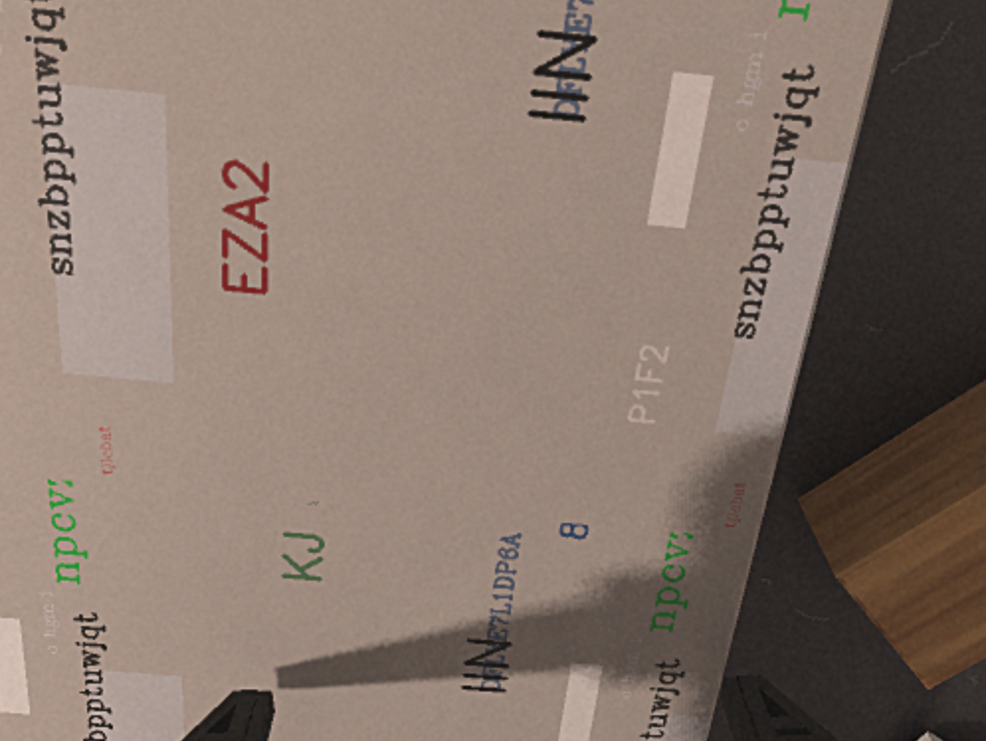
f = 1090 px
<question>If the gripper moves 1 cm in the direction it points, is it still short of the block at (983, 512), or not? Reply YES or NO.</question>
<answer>YES.</answer>
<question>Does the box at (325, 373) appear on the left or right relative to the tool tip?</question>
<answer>left</answer>
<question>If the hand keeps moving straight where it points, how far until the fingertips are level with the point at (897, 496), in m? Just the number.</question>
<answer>0.034</answer>
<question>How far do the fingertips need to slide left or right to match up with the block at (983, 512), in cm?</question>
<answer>right: 8.3</answer>
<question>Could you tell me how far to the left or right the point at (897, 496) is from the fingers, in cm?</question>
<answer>right: 7.2</answer>
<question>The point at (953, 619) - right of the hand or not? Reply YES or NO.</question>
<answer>YES.</answer>
